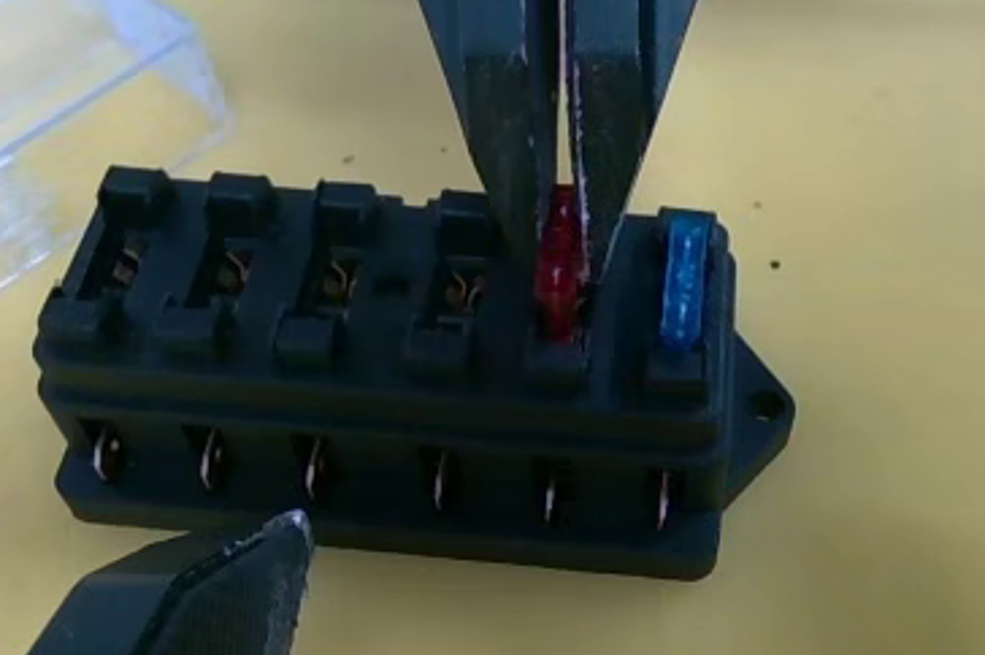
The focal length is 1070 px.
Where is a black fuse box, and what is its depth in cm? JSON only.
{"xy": [261, 350], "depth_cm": 13.4}
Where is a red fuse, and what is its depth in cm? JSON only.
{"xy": [561, 263], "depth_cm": 12.7}
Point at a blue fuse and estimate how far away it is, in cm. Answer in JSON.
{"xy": [688, 228], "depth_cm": 13.5}
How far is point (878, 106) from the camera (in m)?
0.192
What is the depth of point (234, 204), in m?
0.140
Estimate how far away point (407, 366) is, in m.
0.130
